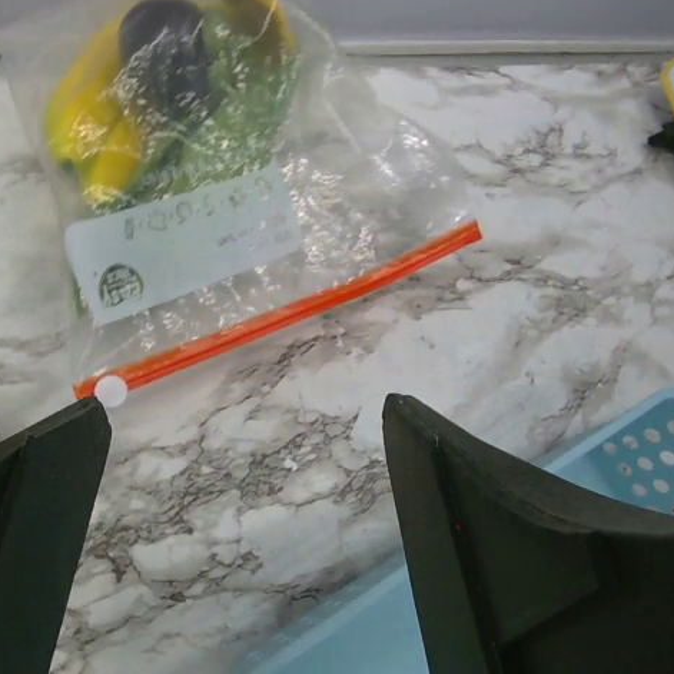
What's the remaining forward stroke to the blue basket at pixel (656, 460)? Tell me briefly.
It's 0.072 m.
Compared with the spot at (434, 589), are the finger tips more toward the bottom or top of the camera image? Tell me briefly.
The finger tips are nearer the top of the camera image than the spot at (434, 589).
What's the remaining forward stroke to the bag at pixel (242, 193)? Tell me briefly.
It's 0.190 m.
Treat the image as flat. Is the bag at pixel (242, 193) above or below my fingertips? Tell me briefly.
The bag at pixel (242, 193) appears above the fingertips in the image.
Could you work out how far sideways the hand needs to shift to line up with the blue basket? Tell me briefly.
Around 0.236 m to the right.
